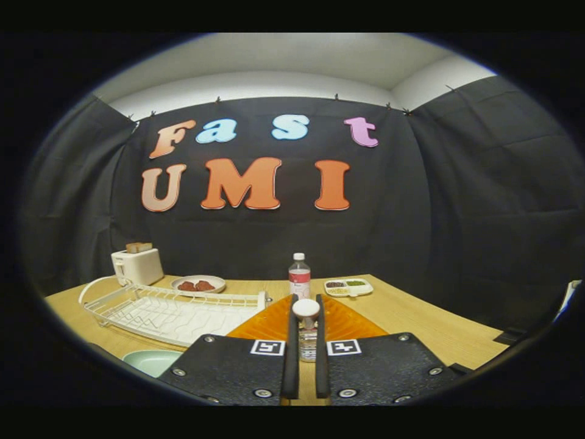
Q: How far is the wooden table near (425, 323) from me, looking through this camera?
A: 33.2 cm
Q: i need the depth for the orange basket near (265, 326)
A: 9.2 cm
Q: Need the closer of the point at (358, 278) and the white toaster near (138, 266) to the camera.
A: The white toaster near (138, 266)
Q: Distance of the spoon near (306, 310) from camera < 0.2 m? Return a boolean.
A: True
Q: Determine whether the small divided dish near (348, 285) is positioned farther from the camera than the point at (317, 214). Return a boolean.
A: False
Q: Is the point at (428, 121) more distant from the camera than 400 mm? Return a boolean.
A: True
